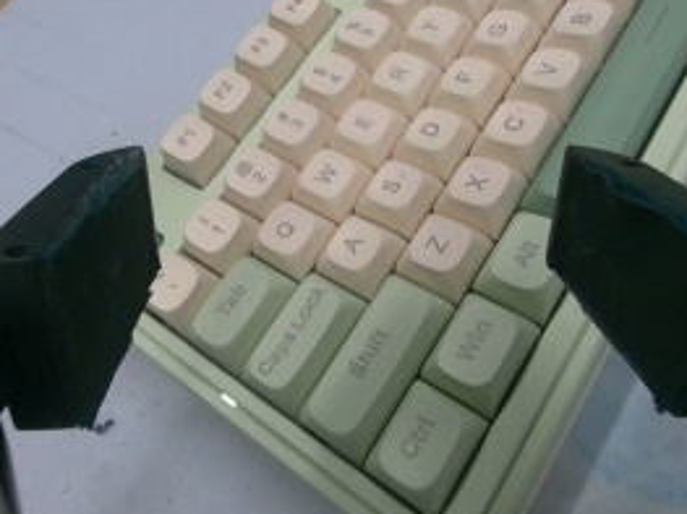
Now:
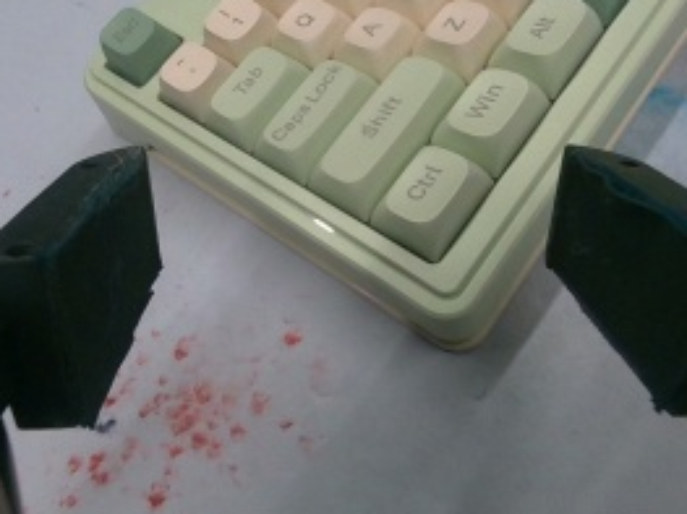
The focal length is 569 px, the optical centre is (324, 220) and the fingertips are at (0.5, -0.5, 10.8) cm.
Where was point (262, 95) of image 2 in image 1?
[247, 316]
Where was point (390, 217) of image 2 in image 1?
[383, 475]
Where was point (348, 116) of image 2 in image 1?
[335, 343]
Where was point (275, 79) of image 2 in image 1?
[259, 299]
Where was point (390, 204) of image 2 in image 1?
[383, 460]
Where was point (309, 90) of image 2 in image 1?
[294, 313]
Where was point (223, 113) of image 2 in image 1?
[206, 338]
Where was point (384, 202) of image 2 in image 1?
[377, 453]
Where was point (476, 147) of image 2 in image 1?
[470, 392]
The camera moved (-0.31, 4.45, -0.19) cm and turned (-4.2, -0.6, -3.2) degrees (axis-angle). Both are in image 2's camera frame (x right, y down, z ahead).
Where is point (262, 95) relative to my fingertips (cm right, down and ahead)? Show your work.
In image 1: (247, 316)
Lens distortion: small
Corrected for the turn = (247, 316) rotated by (4.2, 0.6, 3.2) degrees = (250, 269)
Disparity in y = 269 - 95 = 174 px
Pixels from centre = 269 - 220 = 49 px
Depth = (focal length * move down - pixels from centre * move ahead) / disparity = (569 * 4.45 - 49 * (-0.19)) / 174 = (2532.05 - (-9.31)) / 174 = 2541.36 / 174 = 14.6 cm
Right of the camera = (x - centre x) * depth / focal length = (262 - 324) * 14.6 / 569 = -1.6 cm
Down from the camera = (y - centre y) * depth / focal length = (95 - 220) * 14.6 / 569 = -3.2 cm
From the fingertips = (right, down, depth) - fingertips = (-1.6, -3.2, 14.6) - (0.5, -0.5, 10.8) = (-2.1, -2.7, 3.8) cm
Between the fingers? no
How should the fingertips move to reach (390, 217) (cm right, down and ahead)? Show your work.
In image 1: (383, 475)
Lens distortion: small
Corrected for the turn = (383, 475) rotated by (4.2, 0.6, 3.2) degrees = (374, 430)
Disparity in y = 430 - 217 = 213 px
Pixels from centre = 430 - 220 = 210 px
Depth = (focal length * move down - pixels from centre * move ahead) / disparity = (569 * 4.45 - 210 * (-0.19)) / 213 = (2532.05 - (-39.9)) / 213 = 2571.95 / 213 = 12.1 cm
Right of the camera = (x - centre x) * depth / focal length = (390 - 324) * 12.1 / 569 = 1.4 cm
Down from the camera = (y - centre y) * depth / focal length = (217 - 220) * 12.1 / 569 = -0.1 cm
From the fingertips = (right, down, depth) - fingertips = (1.4, -0.1, 12.1) - (0.5, -0.5, 10.8) = (0.9, 0.4, 1.3) cm
Between the fingers? maybe
